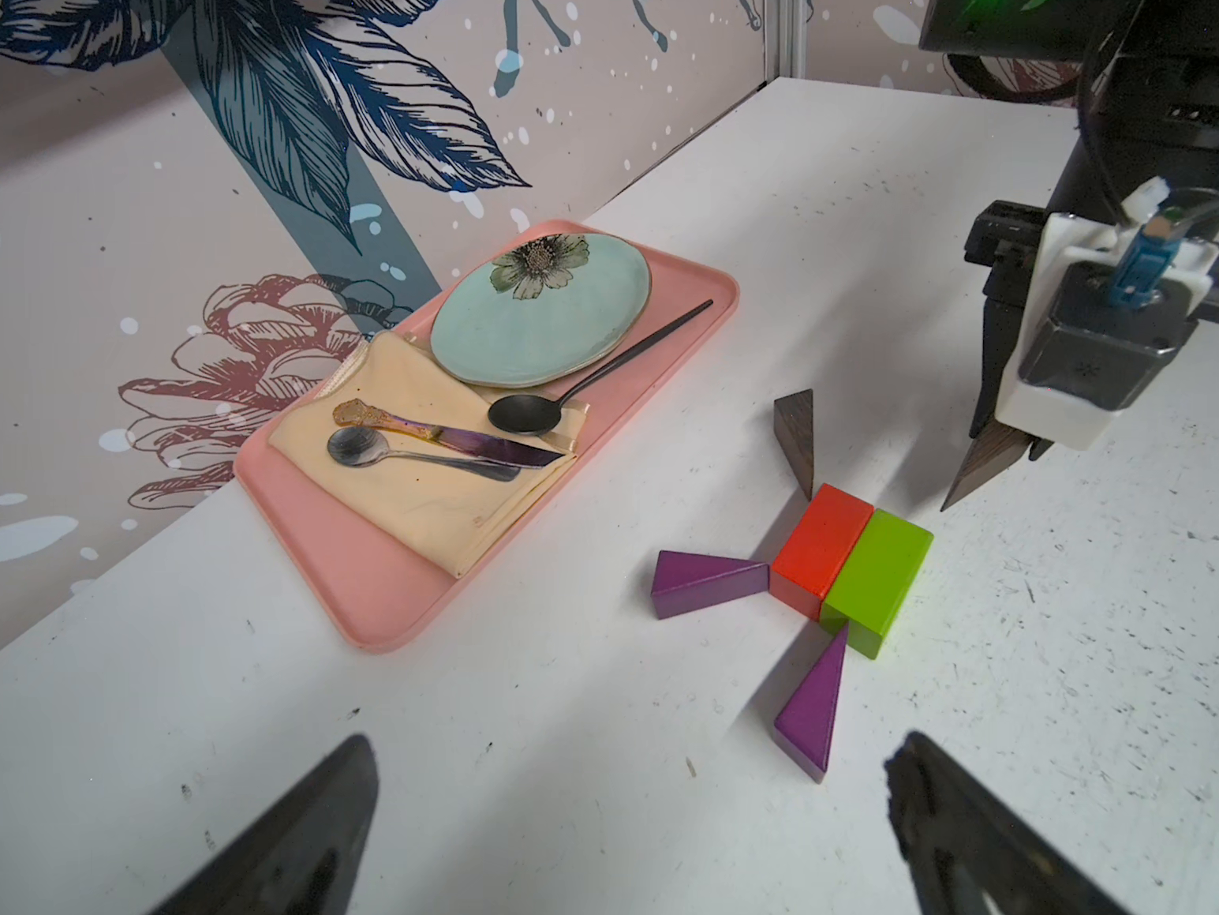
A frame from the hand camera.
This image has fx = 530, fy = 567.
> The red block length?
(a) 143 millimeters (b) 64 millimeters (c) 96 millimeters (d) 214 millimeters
(b)
